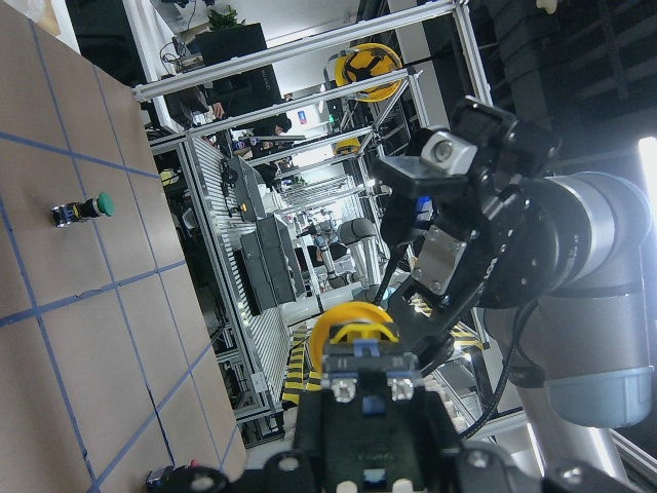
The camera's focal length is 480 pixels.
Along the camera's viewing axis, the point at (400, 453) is 13.7 centimeters out.
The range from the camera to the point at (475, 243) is 22.7 centimeters.
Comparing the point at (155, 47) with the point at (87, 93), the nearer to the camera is the point at (87, 93).
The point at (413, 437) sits 13.7 centimeters from the camera.
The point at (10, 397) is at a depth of 51.6 centimeters.
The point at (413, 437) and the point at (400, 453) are 0.6 centimeters apart.
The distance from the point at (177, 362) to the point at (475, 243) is 93.0 centimeters.
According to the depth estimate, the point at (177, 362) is 102.9 centimeters from the camera.
